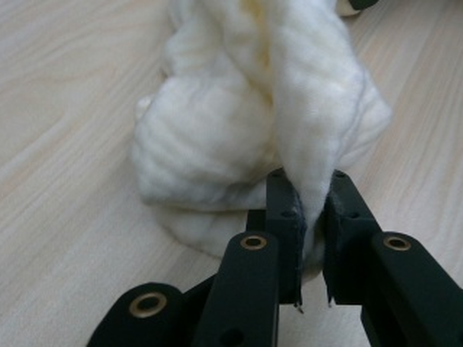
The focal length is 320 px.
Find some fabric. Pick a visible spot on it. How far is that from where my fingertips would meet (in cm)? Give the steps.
Where the fingertips would meet: at (304, 194), depth ≈ 11.4 cm
Fabric: at (268, 103), depth ≈ 10.0 cm
Forward = object depth - fingertip depth = 10.0 - 11.4 = -1.4 cm
Right of the fingertips ≈ -1.3 cm
Down from the fingertips ≈ -3.0 cm
Straight-line distance = √(forward² + right² + down²) = √((-1.4)² + (-1.3)² + (-3.0)²) = 3.6 cm
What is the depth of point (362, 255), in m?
0.076
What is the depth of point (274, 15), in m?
0.090
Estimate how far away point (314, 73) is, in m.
0.085
